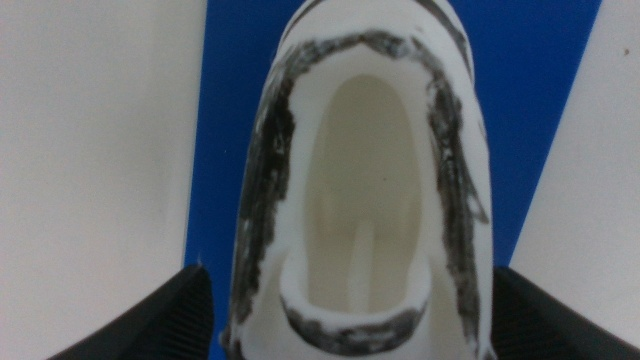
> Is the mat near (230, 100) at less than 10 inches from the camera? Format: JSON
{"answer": true}
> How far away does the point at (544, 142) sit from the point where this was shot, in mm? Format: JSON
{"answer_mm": 138}
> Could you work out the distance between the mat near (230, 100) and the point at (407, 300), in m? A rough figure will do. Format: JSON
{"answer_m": 0.09}
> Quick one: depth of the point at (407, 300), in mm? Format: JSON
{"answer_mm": 89}
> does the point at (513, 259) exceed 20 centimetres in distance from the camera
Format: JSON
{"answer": false}
